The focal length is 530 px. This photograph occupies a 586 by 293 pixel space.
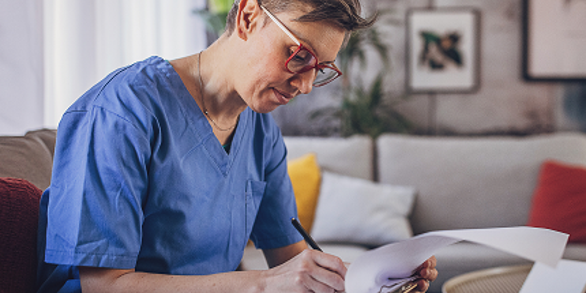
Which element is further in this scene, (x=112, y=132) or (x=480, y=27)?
(x=480, y=27)

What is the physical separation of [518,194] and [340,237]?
0.87 metres

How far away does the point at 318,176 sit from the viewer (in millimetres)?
2350

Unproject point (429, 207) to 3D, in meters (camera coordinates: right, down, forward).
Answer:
(0.63, 0.28, 2.51)

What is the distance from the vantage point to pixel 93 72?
75.6 inches

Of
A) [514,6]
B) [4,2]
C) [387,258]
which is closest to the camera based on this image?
[387,258]

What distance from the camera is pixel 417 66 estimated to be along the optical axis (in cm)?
312

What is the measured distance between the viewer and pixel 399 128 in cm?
309

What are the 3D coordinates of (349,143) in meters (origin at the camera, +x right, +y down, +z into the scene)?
(0.27, -0.01, 2.58)

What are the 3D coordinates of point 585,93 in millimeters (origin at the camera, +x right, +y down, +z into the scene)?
(1623, -296, 3068)

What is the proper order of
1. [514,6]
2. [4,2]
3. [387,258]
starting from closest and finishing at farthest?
[387,258] → [4,2] → [514,6]

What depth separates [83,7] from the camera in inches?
73.0

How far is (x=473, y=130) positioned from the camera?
3.13 metres

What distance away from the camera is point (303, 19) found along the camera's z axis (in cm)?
86

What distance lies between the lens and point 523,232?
2.30 feet

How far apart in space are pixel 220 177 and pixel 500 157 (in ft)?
6.31

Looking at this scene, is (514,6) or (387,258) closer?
(387,258)

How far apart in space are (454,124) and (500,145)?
1.91 feet

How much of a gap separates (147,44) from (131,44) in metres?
0.15

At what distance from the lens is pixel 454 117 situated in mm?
3136

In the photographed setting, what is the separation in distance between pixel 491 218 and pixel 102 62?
1.82 meters

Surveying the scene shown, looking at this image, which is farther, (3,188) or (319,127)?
(319,127)

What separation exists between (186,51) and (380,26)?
1146mm
